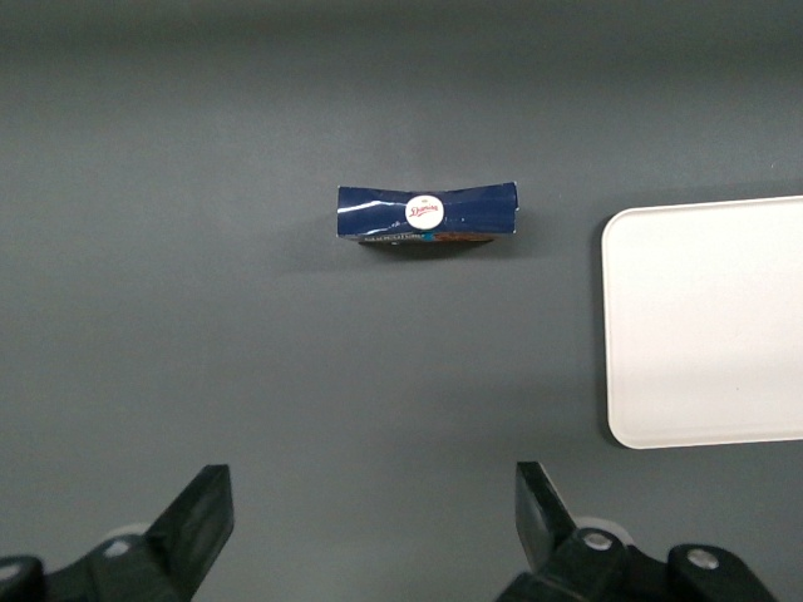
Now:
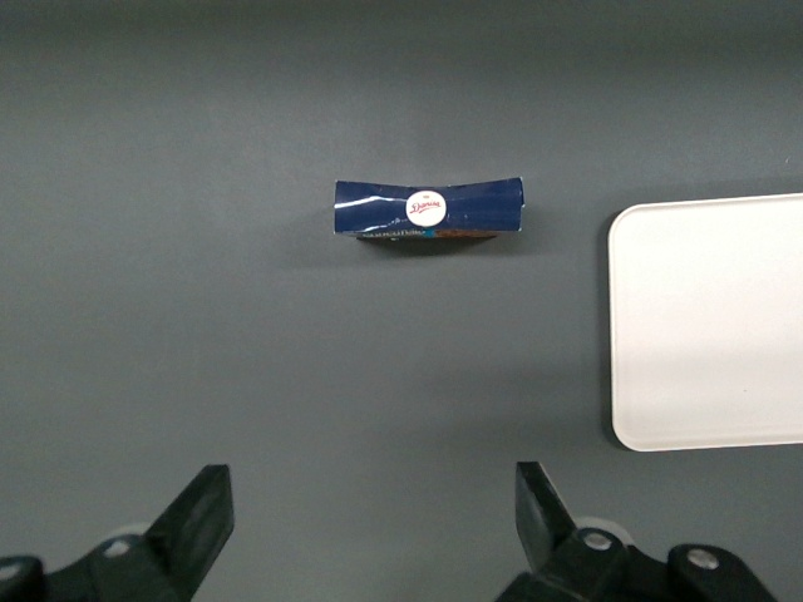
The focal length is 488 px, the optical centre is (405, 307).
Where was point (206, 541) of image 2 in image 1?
on the gripper
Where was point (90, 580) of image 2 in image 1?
on the gripper
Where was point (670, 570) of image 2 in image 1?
on the gripper
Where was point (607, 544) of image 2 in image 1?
on the gripper
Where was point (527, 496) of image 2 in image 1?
on the gripper
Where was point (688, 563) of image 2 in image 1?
on the gripper
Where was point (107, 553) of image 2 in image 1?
on the gripper
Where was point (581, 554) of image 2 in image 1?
on the gripper
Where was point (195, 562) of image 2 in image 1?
on the gripper
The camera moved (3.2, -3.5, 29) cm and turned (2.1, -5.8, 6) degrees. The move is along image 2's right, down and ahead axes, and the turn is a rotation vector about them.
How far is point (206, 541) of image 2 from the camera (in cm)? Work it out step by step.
Same point in image 1: it moves with the camera, so can't triangulate
Estimated depth ≈ 13.0 cm
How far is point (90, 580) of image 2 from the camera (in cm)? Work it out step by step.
Same point in image 1: it moves with the camera, so can't triangulate
Estimated depth ≈ 9.4 cm
